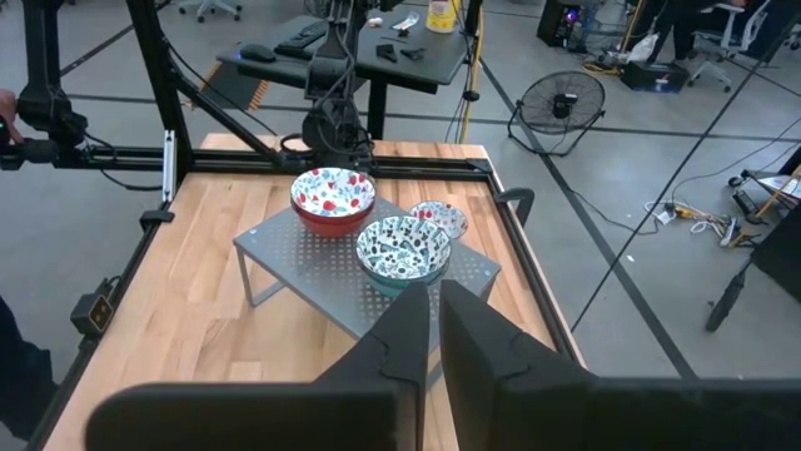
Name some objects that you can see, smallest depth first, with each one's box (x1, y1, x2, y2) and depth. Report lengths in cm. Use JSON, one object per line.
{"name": "teal speckled bowl", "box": [355, 217, 451, 296], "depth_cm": 48.7}
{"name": "red patterned bowl", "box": [292, 202, 374, 238], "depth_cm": 56.1}
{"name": "small white speckled bowl", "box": [409, 200, 468, 239], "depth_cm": 82.9}
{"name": "black computer mouse", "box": [239, 44, 277, 63], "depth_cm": 123.9}
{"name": "black desk", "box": [218, 6, 467, 139], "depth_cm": 129.7}
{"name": "black desk", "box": [706, 147, 801, 332], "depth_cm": 203.4}
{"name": "black floor fan", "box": [507, 71, 606, 157], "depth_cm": 272.6}
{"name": "white office chair", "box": [688, 0, 771, 93], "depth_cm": 402.0}

